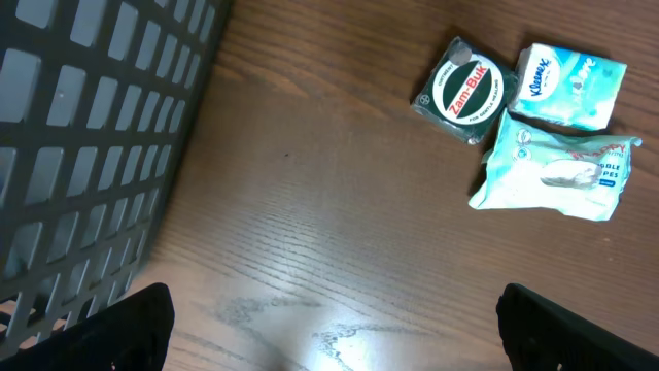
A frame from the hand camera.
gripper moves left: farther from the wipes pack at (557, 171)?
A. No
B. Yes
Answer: B.
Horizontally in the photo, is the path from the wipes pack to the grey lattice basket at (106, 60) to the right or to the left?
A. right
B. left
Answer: B.
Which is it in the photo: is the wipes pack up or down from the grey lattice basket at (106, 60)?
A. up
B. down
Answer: B.
